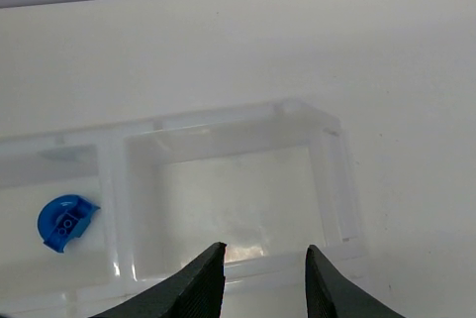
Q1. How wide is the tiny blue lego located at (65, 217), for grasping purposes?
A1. 4.0 cm

